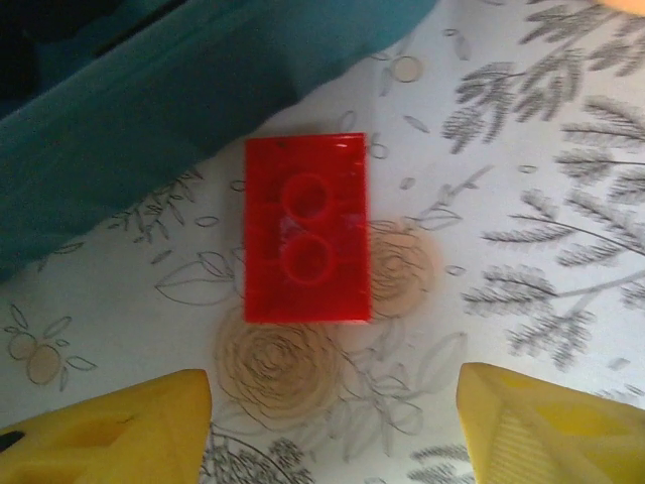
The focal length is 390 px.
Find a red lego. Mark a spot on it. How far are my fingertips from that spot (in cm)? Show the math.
Where the fingertips would meet: pixel (333, 386), depth ≈ 9.4 cm
Red lego: pixel (305, 226), depth ≈ 10.0 cm
Ahead = object depth − fingertip depth = 10.0 − 9.4 = 0.6 cm
Right of the fingertips ≈ -0.7 cm
Down from the fingertips ≈ -3.8 cm
Straight-line distance = √(ahead² + right² + down²) = √(0.6² + (-0.7)² + (-3.8)²) = 3.9 cm
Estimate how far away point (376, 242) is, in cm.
12.0
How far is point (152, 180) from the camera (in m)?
0.116
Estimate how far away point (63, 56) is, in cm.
13.6
